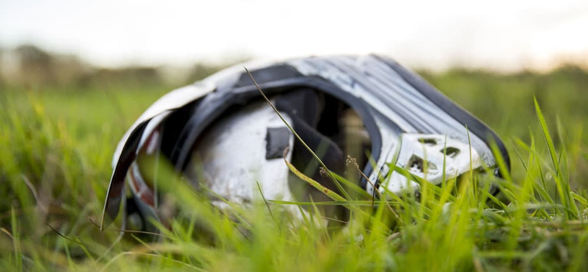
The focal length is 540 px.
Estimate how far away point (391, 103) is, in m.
0.48
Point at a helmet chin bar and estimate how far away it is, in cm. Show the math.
Position in the image: (428, 161)
Endpoints: (367, 185), (475, 150)
Size in pixels = √((475 - 367)² + (185 - 150)²) = 114 px
True size ≈ 9.1 cm
Distance from the camera = focal length · true size / size in pixels = 540 · 9.1 / 114 = 43.1 cm
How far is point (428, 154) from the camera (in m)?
0.43
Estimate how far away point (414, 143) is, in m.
0.44
